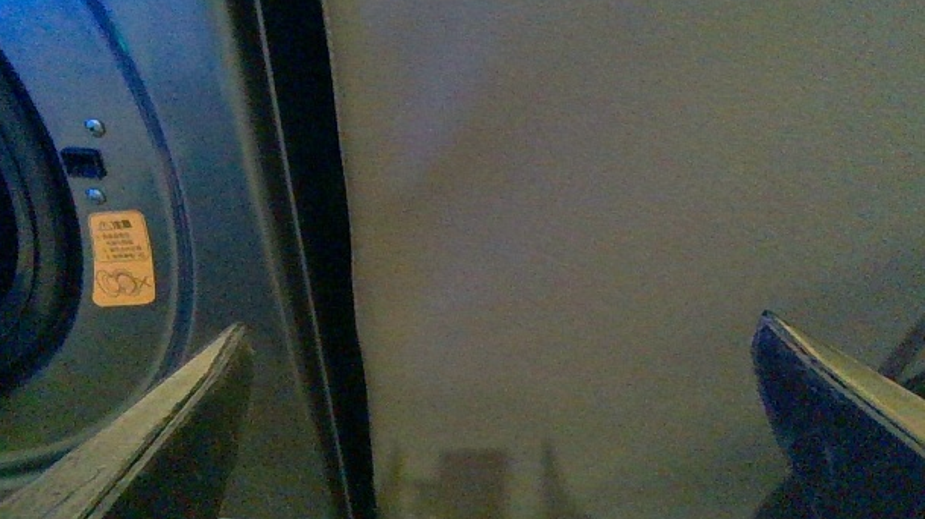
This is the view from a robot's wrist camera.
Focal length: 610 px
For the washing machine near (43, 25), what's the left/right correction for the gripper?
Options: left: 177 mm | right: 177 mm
left: 177 mm
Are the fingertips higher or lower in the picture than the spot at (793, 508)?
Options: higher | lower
higher
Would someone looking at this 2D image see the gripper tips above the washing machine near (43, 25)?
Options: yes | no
no
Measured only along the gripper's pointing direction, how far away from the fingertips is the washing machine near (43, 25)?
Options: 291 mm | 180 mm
180 mm
